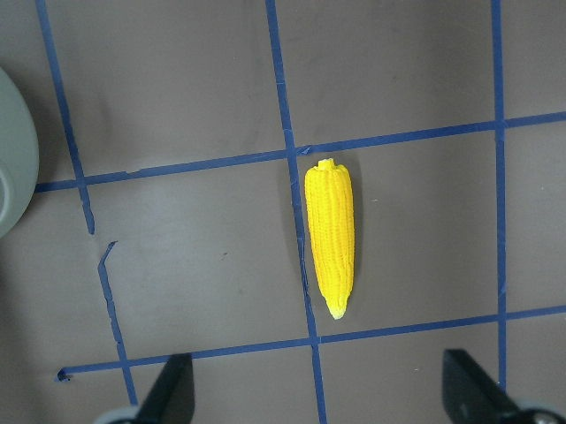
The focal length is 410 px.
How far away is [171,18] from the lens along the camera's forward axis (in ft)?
1.423

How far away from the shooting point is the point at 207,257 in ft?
1.626

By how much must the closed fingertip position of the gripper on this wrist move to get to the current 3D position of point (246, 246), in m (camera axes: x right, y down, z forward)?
(-0.061, -0.015, 0.333)

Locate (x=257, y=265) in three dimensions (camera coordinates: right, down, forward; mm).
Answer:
(-37, 69, 498)

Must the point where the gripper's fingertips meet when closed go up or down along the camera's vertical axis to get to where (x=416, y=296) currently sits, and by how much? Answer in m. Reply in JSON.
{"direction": "down", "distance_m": 0.049}

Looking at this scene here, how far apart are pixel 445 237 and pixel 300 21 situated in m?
0.298

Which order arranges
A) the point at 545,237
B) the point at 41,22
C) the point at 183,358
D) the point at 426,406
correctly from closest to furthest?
the point at 183,358
the point at 41,22
the point at 545,237
the point at 426,406

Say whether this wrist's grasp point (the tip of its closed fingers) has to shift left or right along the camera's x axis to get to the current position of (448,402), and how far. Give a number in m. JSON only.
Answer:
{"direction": "right", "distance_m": 0.045}

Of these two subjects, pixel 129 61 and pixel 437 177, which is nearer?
pixel 129 61

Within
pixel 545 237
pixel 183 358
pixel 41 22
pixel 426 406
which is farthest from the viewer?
pixel 426 406

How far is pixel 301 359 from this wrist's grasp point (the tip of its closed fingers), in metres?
0.392

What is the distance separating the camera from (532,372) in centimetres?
53.5

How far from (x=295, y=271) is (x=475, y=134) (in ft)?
0.860

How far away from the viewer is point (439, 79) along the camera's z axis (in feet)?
1.478

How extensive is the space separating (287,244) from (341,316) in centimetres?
11.7

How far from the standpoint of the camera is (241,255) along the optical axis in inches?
19.51

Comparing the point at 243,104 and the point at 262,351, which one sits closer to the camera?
the point at 243,104

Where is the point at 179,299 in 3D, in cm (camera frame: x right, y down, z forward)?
(-13.5, 11.2, 50.8)

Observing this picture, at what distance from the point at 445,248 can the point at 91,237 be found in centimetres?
42.6

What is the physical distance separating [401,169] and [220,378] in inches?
13.83

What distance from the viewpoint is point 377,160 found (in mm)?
470

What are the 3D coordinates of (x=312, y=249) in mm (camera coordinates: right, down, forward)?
(28, 46, 465)

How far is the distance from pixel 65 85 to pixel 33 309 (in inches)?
11.01

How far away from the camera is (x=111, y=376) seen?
0.532 meters

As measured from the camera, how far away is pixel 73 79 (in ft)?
1.466

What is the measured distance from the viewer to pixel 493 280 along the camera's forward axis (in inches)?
19.88

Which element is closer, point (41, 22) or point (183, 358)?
point (183, 358)
